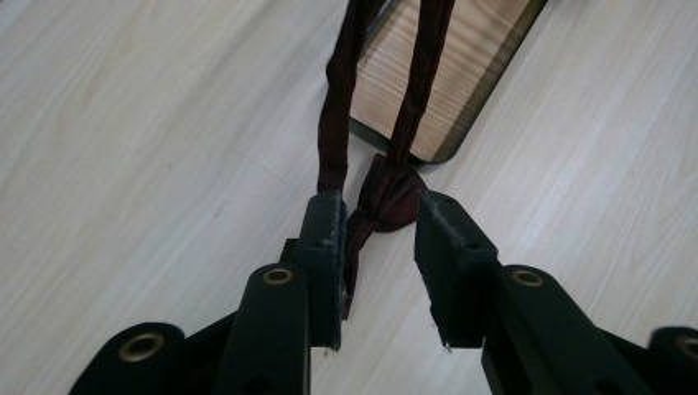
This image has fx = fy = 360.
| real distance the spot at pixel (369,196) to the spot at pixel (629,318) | 8.0 inches |
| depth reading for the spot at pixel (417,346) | 9.7 inches |
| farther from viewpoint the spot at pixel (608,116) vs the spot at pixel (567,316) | the spot at pixel (608,116) |
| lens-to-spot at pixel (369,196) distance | 10.0 inches |
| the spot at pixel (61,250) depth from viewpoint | 10.1 inches |
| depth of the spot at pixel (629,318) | 9.9 inches |
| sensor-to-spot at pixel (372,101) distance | 10.5 inches |
